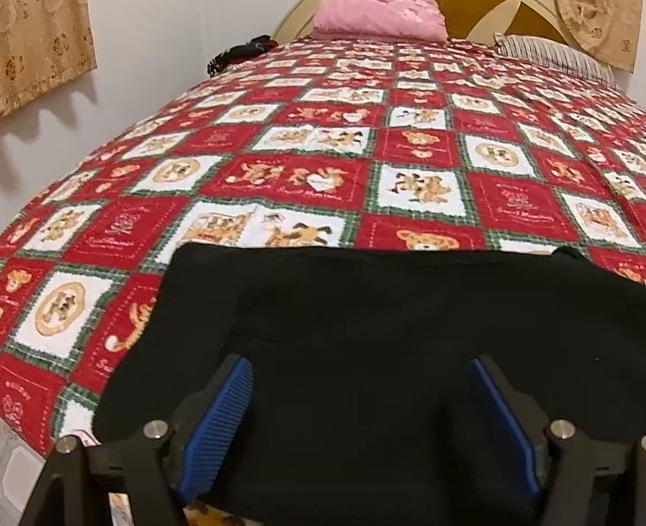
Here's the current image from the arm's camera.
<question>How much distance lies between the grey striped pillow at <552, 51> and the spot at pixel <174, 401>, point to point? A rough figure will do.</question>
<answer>Roughly 1760 mm.</answer>
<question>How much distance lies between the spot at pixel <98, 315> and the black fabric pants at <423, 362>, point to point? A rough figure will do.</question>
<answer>Roughly 208 mm.</answer>
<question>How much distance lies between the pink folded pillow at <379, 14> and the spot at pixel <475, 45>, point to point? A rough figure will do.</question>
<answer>Roughly 511 mm.</answer>
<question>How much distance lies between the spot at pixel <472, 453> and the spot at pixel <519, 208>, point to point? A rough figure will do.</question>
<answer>Roughly 224 mm.</answer>
